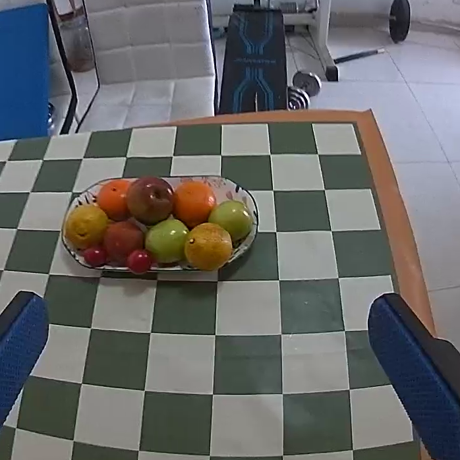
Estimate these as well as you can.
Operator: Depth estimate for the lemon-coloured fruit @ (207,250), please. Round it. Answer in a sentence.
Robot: The z-distance from the camera to the lemon-coloured fruit @ (207,250) is 47 cm.
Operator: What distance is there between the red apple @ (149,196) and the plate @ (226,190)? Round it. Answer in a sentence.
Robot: Going straight from the red apple @ (149,196) to the plate @ (226,190) covers 13 cm.
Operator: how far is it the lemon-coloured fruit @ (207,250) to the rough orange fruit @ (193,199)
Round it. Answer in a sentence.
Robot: The distance separating the lemon-coloured fruit @ (207,250) and the rough orange fruit @ (193,199) is roughly 9 cm.
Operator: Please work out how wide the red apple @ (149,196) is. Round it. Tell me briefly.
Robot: Width-wise, the red apple @ (149,196) comes in at 6 cm.
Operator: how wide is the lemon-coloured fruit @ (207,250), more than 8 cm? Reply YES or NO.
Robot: NO.
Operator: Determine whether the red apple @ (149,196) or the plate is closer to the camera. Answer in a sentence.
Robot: Of the red apple @ (149,196) and the plate, the one in front from the camera's view is the red apple.
